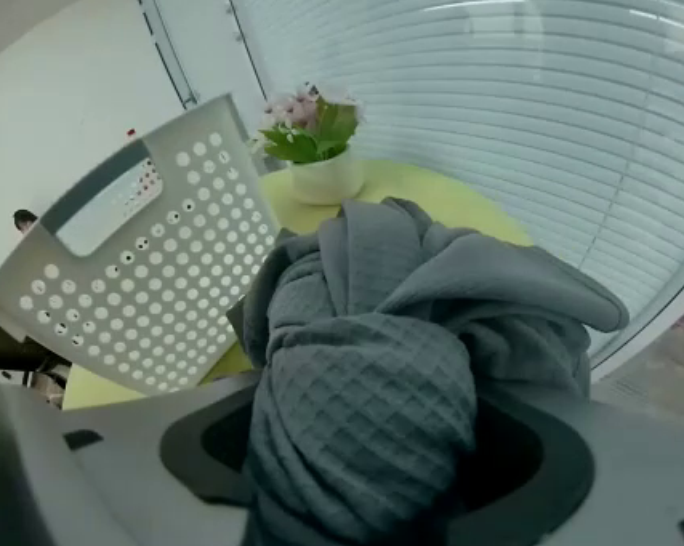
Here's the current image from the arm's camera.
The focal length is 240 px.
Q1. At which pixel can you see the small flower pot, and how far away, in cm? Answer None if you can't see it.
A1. [321, 159], 36.1 centimeters

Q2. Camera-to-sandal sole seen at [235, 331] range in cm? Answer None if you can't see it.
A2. None

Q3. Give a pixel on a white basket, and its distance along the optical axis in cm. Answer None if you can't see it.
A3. [149, 261], 16.6 centimeters

